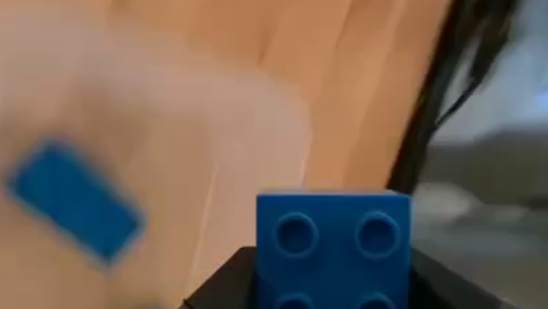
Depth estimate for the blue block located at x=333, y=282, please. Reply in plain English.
The blue block located at x=333, y=282 appears at a camera distance of 8.4 cm.
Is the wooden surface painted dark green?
No, the wooden surface is a light tan-brown colour, not dark green.
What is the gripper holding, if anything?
The gripper appears to be holding a blue toy block with round studs or holes on its face.
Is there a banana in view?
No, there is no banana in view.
